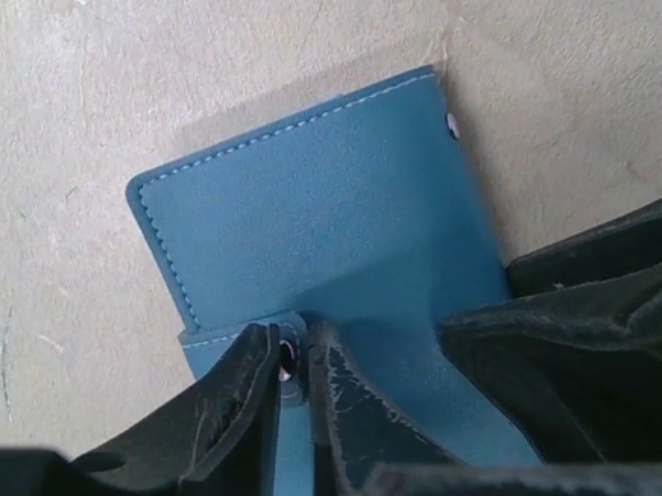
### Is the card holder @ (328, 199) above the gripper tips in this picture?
Yes

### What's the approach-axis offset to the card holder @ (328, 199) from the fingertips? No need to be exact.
Around 3 centimetres

